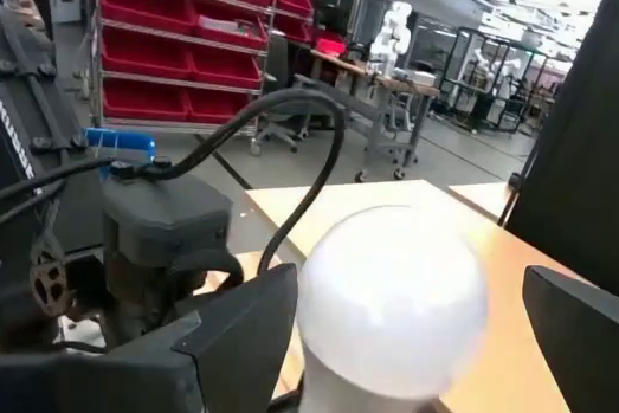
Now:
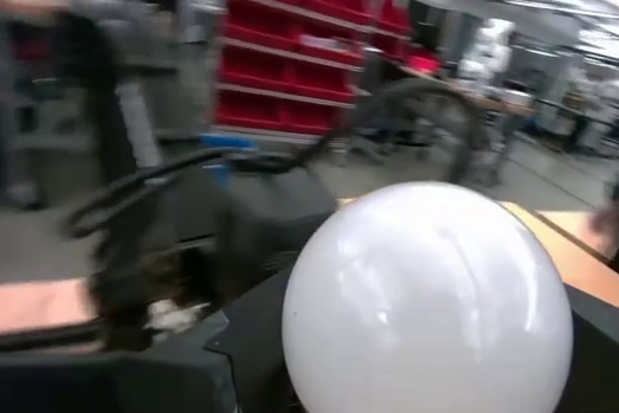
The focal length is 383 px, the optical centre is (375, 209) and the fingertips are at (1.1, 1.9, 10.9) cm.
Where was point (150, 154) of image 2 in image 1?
[28, 165]
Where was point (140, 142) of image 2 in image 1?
[20, 152]
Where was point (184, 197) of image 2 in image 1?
[68, 205]
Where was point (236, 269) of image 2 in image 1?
[133, 274]
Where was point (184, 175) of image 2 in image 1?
[67, 183]
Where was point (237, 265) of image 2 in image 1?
[134, 271]
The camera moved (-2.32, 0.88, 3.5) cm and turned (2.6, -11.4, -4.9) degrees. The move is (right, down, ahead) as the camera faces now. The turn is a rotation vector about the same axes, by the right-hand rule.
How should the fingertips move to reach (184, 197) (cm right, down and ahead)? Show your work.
Match in image 1: (68, 205)
Lens distortion: small
With the camera's turn undone = (68, 205) rotated by (-2.6, 11.4, 4.9) degrees = (178, 202)
Parallax in x = 178 - 184 = -6 px, too small to triangulate
Depth by eye ≈ 25.2 cm
Right of the camera = (x - centre x) × depth / focal length = (184 - 375) × 25.2 / 383 = -12.6 cm
Down from the camera = (y - centre y) × depth / focal length = (197 - 209) × 25.2 / 383 = -0.8 cm
From the fingertips = (right, down, depth) - fingertips = (-12.6, -0.8, 25.2) - (1.1, 1.9, 10.9) = (-13.7, -2.7, 14.3) cm
Between the fingers? no
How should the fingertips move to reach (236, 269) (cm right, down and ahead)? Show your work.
Match in image 1: (133, 274)
Lens distortion: small, but the point shifts too little to triangulate reliably
Depth by eye ≈ 18.4 cm
Right of the camera = (x - centre x) × depth / focal length = (236 - 375) × 18.4 / 383 = -6.7 cm
Down from the camera = (y - centre y) × depth / focal length = (269 - 209) × 18.4 / 383 = 2.9 cm
From the fingertips = (right, down, depth) - fingertips = (-6.7, 2.9, 18.4) - (1.1, 1.9, 10.9) = (-7.8, 1.0, 7.5) cm
Between the fingers? no
